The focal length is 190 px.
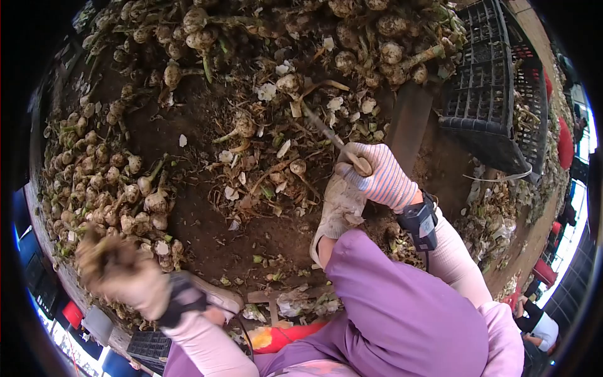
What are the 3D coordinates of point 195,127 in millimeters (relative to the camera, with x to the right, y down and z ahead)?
(-251, -154, 359)

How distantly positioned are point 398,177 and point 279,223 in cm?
29.4

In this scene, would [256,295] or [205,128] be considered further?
[256,295]

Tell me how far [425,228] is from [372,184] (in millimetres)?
89

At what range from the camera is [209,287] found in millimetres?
463

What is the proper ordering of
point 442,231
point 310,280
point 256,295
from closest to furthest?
point 442,231 → point 256,295 → point 310,280

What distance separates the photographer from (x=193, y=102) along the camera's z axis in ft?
1.098

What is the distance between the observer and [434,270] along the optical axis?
241 millimetres

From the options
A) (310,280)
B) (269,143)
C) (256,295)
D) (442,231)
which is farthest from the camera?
(310,280)

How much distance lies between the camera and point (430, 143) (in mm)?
394

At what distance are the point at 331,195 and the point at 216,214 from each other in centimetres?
27.3

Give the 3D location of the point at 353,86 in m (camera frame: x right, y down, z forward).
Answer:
(0.092, -0.226, 0.342)

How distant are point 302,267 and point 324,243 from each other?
0.153 metres

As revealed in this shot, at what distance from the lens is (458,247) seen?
0.734ft

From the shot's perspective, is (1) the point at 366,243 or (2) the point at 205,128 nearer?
(1) the point at 366,243

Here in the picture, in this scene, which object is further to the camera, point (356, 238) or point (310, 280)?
point (310, 280)

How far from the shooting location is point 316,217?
1.475ft

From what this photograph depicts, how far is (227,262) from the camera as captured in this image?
46.5 cm

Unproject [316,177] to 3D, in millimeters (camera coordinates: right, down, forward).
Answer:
(19, -40, 414)

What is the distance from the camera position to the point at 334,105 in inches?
13.61

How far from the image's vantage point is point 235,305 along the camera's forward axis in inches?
18.28

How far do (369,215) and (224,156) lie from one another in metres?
0.367

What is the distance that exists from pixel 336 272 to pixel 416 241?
0.450ft
